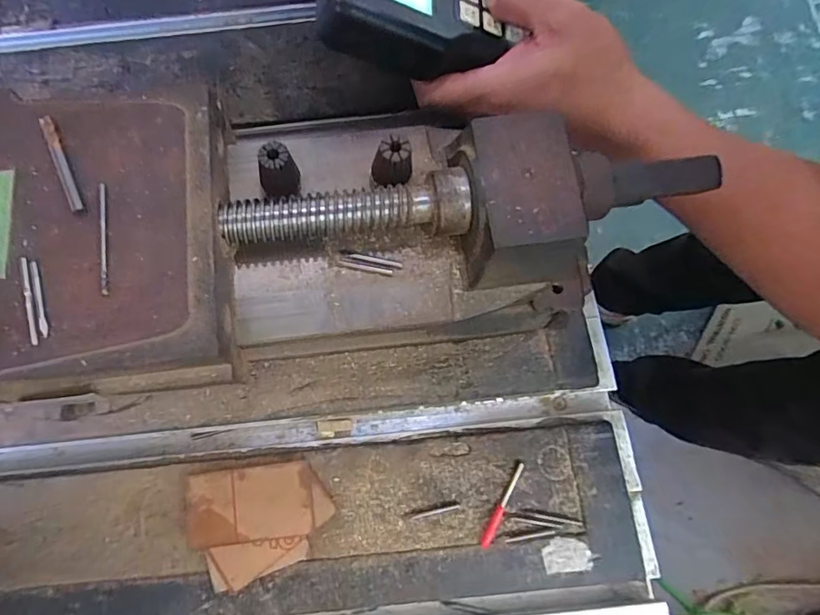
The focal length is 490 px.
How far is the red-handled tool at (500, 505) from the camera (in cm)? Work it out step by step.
Opposite edges: (524, 463), (483, 548)
True size parallel to the image plane ≈ 5.2 cm
Size in the image = √((524 - 483)² + (548 - 463)²) = 94 px
Distance from the camera = focal length × true size / size in the image = 490 × 5.2 / 94 = 27.1 cm
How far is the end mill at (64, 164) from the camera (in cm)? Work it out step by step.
Opposite edges: (44, 115), (79, 214)
True size parallel to the image plane ≈ 4.6 cm
Size in the image = √((79 - 44)² + (214 - 115)²) = 105 px
Distance from the camera = focal length × true size / size in the image = 490 × 4.6 / 105 = 21.5 cm
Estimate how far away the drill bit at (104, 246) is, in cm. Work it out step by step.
Opposite edges: (102, 183), (105, 296)
True size parallel to the image plane ≈ 4.8 cm
Size in the image = √((105 - 102)² + (296 - 183)²) = 113 px
Distance from the camera = focal length × true size / size in the image = 490 × 4.8 / 113 = 20.8 cm
